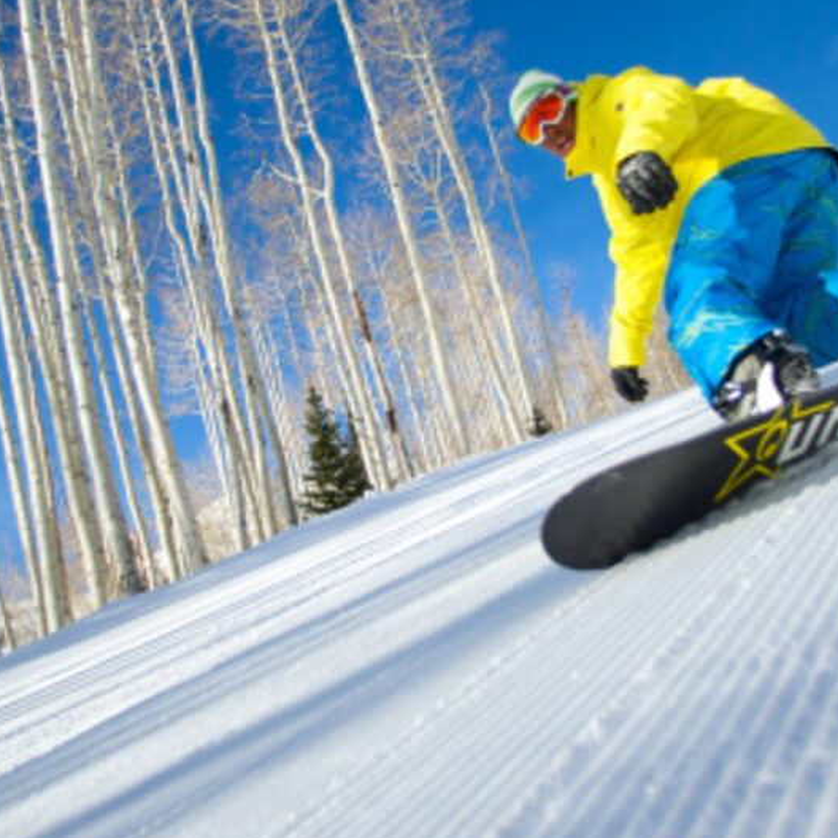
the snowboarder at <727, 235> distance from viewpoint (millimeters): 2594
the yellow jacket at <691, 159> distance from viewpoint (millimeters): 2700
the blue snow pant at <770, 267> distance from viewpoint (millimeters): 2677
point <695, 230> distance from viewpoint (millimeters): 2631
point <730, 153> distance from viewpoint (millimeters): 2706
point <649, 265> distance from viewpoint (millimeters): 2702
